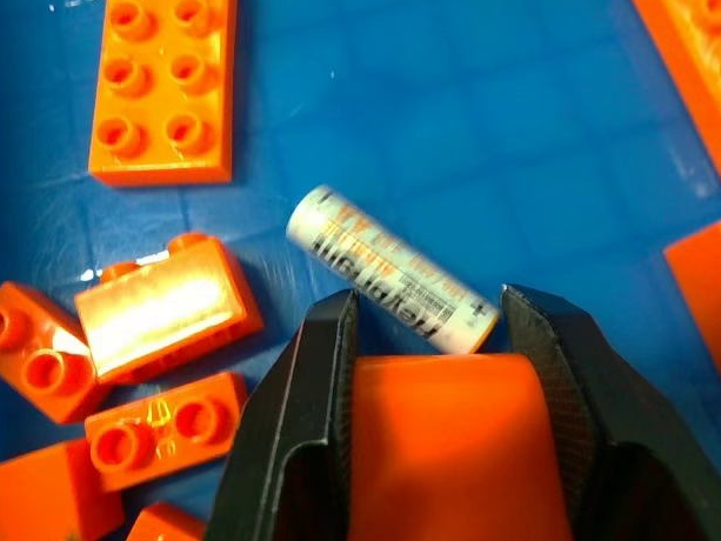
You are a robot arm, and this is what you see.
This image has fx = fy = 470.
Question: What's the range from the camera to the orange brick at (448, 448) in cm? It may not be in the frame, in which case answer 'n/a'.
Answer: 7.5 centimetres

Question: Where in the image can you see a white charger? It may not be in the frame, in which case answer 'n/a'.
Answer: n/a

